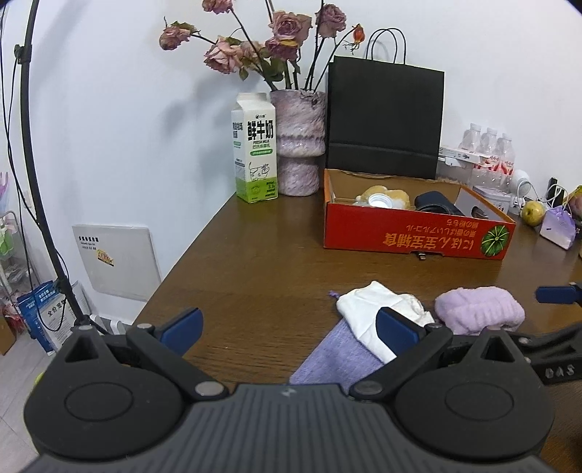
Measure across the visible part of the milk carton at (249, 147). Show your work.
Physical size ≈ 9.1 cm
Edges: (233, 148), (276, 146)
Apparent size = sqrt((276 - 233)^2 + (148 - 146)^2) = 43 px
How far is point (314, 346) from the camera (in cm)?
23.6
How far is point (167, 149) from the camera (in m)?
0.705
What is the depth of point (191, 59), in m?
0.580
